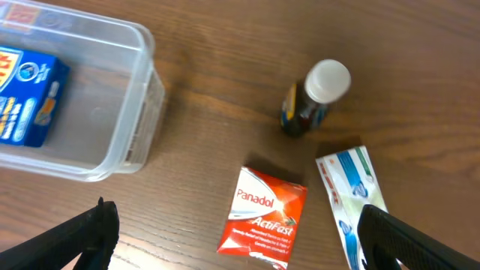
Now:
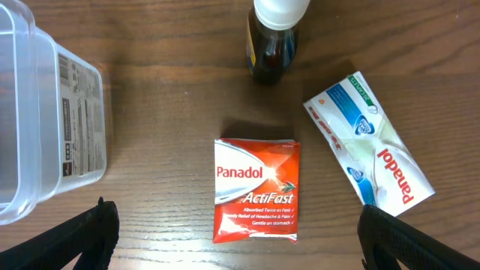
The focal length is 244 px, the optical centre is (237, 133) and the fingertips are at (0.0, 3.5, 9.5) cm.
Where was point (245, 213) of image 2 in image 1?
[251, 233]
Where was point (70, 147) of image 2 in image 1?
[135, 139]
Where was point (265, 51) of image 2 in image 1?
[301, 113]
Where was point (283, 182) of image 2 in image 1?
[288, 216]
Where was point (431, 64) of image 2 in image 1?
[421, 157]
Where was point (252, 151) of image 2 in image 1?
[269, 184]
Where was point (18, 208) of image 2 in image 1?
[100, 172]
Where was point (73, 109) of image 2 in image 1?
[145, 112]
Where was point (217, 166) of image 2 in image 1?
[239, 188]
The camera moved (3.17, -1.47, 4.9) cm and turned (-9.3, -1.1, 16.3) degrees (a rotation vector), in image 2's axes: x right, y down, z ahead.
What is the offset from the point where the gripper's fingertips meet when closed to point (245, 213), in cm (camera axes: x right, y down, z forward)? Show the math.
Match in image 1: (251, 233)
Lens distortion: small
Corrected for the turn = (251, 233) rotated by (9.3, 1.1, -16.3) degrees = (276, 182)
Parallax in x = 276 - 245 = 31 px
Pixels from centre = 276 - 237 = 39 px
Depth = (focal length * move right - pixels from centre * move ahead) / parallax = (244 * 3.17 - 39 * 4.9) / 31 = (773.48 - 191.1) / 31 = 582.38 / 31 = 18.8 cm
Right of the camera = (x - centre x) * depth / focal length = (245 - 237) * 18.8 / 244 = 0.6 cm
Down from the camera = (y - centre y) * depth / focal length = (213 - 133) * 18.8 / 244 = 6.2 cm
Offset = (right, down, depth) - fingertips = (0.6, 6.2, 18.8) - (0.0, 3.5, 9.5) = (0.6, 2.7, 9.3) cm
Between the fingers? no
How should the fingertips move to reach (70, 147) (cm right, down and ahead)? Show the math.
Match in image 1: (135, 139)
Lens distortion: small
Corrected for the turn = (135, 139) rotated by (9.3, 1.1, -16.3) degrees = (141, 128)
Parallax in x = 141 - 70 = 71 px
Pixels from centre = 141 - 237 = -96 px
Depth = (focal length * move right - pixels from centre * move ahead) / parallax = (244 * 3.17 - (-96) * 4.9) / 71 = (773.48 - (-470.4)) / 71 = 1243.88 / 71 = 17.5 cm
Right of the camera = (x - centre x) * depth / focal length = (70 - 237) * 17.5 / 244 = -12.0 cm
Down from the camera = (y - centre y) * depth / focal length = (147 - 133) * 17.5 / 244 = 1.0 cm
Offset = (right, down, depth) - fingertips = (-12.0, 1.0, 17.5) - (0.0, 3.5, 9.5) = (-12.0, -2.5, 8.0) cm
Between the fingers? no
